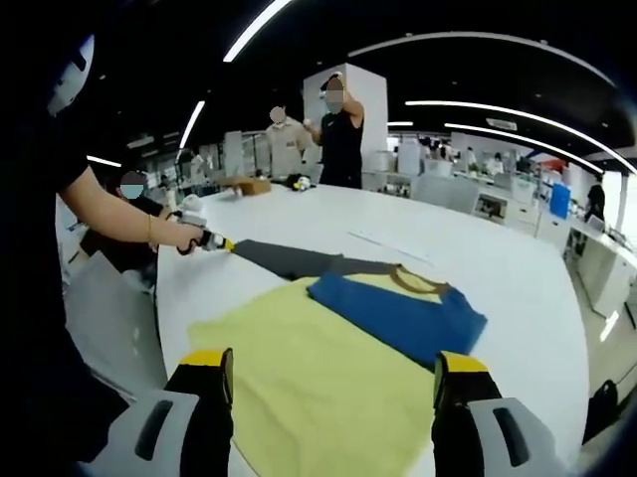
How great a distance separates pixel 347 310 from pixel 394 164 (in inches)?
109.53

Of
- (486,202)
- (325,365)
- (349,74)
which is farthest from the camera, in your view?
(486,202)

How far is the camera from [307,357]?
0.874 feet

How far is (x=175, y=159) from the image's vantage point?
3.712 m

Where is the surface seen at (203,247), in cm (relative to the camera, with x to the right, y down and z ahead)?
(-31.5, -1.7, 46.2)

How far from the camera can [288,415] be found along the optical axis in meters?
0.185

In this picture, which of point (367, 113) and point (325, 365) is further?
point (367, 113)

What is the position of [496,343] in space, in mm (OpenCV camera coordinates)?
(271, 144, 241)

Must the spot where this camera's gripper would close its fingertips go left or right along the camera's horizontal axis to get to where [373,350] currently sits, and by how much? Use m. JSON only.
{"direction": "right", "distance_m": 0.051}

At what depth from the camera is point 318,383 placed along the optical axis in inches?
9.01

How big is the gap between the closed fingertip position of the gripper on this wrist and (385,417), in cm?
14.7

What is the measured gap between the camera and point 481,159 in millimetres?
4458

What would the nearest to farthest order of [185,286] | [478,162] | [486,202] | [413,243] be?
1. [185,286]
2. [413,243]
3. [486,202]
4. [478,162]

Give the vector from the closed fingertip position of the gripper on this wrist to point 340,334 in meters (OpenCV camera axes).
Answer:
(0.006, 0.064, 0.174)

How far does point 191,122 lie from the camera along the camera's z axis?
331.0 cm

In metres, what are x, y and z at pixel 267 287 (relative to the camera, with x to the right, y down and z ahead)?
(-0.127, 0.067, 0.416)

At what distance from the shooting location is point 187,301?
0.368 meters

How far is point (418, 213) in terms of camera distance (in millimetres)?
857

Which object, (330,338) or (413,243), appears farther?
(413,243)

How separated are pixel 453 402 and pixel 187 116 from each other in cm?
562.6

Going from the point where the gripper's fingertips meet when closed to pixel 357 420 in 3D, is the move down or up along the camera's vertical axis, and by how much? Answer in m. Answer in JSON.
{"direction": "down", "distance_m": 0.128}

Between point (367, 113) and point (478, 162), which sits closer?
point (367, 113)

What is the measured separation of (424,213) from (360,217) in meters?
0.304

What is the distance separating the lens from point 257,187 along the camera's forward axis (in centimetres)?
134.6

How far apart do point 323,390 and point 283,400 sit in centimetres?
5.2

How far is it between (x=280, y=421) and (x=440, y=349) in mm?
232

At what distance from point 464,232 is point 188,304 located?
2.813ft
